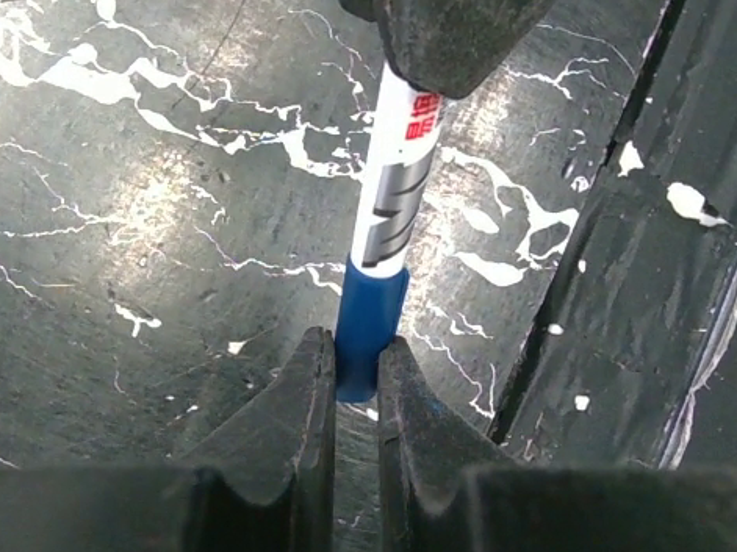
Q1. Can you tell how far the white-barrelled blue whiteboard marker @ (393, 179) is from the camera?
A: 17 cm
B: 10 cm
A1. B

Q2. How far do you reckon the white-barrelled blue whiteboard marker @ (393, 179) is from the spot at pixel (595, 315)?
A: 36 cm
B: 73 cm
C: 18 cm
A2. C

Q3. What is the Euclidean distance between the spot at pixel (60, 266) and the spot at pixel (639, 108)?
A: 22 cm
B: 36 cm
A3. A

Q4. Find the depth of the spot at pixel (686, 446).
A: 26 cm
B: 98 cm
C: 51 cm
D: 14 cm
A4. A

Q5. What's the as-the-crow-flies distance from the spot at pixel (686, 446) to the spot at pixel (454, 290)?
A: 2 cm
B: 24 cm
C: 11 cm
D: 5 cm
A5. C

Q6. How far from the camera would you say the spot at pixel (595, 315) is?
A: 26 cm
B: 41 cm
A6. A

